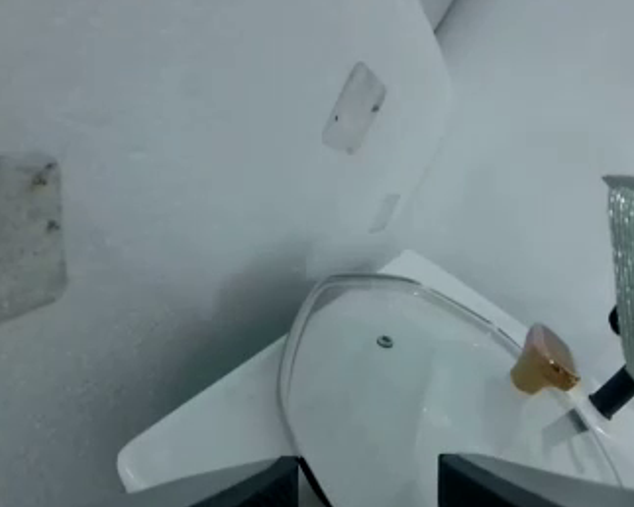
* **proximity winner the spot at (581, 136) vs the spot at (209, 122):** The spot at (209, 122)
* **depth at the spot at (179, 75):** 10.3 cm
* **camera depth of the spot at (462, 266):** 41.7 cm
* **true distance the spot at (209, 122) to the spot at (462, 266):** 40.0 cm
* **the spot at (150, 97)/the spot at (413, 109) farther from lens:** The spot at (413, 109)
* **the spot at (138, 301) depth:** 13.5 cm
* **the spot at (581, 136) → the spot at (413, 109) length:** 25.9 cm
